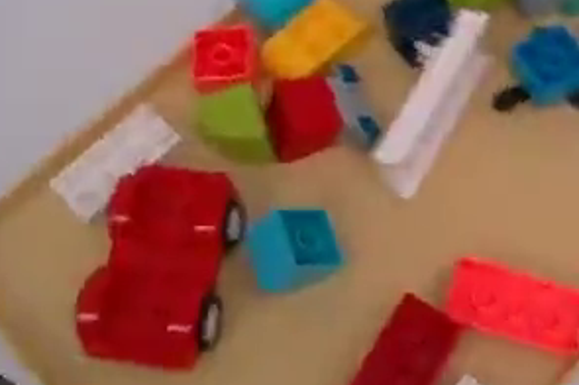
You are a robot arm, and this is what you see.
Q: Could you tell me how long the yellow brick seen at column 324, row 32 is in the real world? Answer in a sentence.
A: The longest measurement of the yellow brick seen at column 324, row 32 is around 5.4 centimeters.
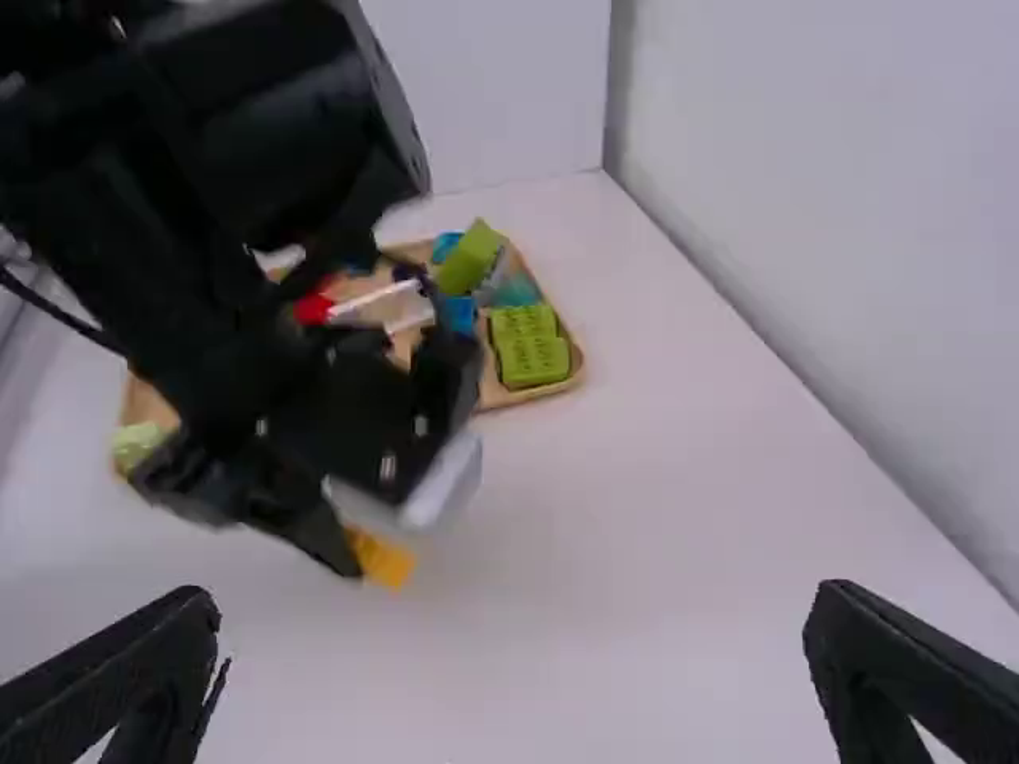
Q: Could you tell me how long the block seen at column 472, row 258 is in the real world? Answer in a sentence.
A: The longest measurement of the block seen at column 472, row 258 is around 7.4 centimeters.
